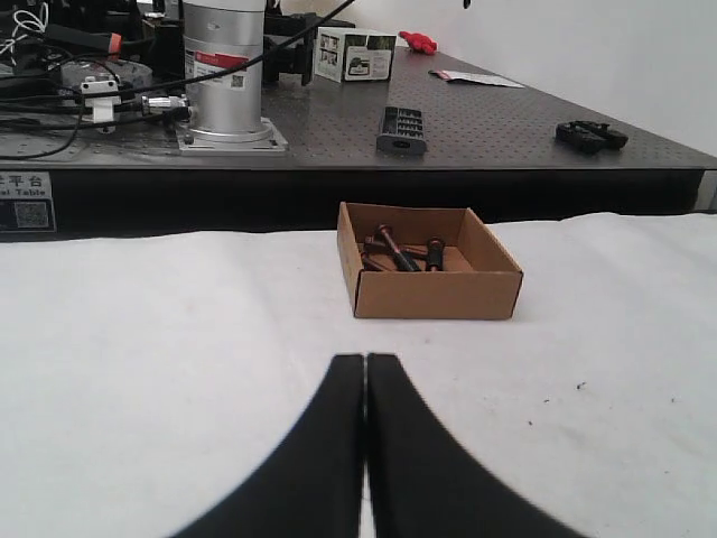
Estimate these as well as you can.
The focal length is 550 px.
Prompt: How far back from the lens is the box @ column 431, row 293, in mm? A rough figure will do. Reply in plain English.
Response: From the lens, the box @ column 431, row 293 is about 481 millimetres away.

Prompt: What is the true 3D distance from the point at column 396, row 17 to the box @ column 431, row 293, in mm? A rough figure will do. Reply in plain English.
Response: Straight-line distance, the point at column 396, row 17 to the box @ column 431, row 293: 1804 millimetres.

Prompt: Which one is deeper in the image, the point at column 96, row 446 or the point at column 461, row 408? Reply in plain English.
Response: Depth comparison of the point at column 461, row 408 and the point at column 96, row 446: the farther is the point at column 461, row 408.

